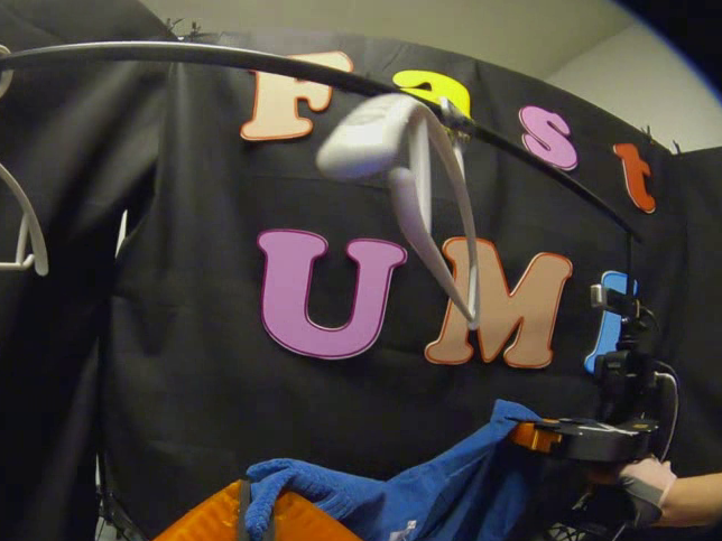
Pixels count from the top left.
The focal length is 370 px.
Tell me the distance from the camera to the spot at pixel (241, 174). (in cm) Reply in plain English. Answer: Looks like 74.4 cm.
For the dark rail at (211, 56) and the spot at pixel (214, 354), which is farther from the camera? Reply in plain English. Answer: The spot at pixel (214, 354) lies farther out.
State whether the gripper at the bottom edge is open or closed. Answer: It looks closed, with its orange fingers pinched together.
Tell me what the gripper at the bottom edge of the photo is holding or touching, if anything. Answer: The orange gripper at the bottom edge is holding part of a blue cloth.
Measure how far the dark rail at (211, 56) and the spot at pixel (355, 464) are from each other. (in cm) Reply in plain English. Answer: About 83.2 cm.
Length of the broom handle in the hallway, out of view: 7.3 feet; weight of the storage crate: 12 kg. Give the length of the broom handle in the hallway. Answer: 7.3 feet
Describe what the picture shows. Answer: A blue cloth is stretched between an orange gripper at the bottom and another hand-held gripper on the right, with white hangers on a dark rail and colorful letters reading "Fast UMI" on a black curtain behind.
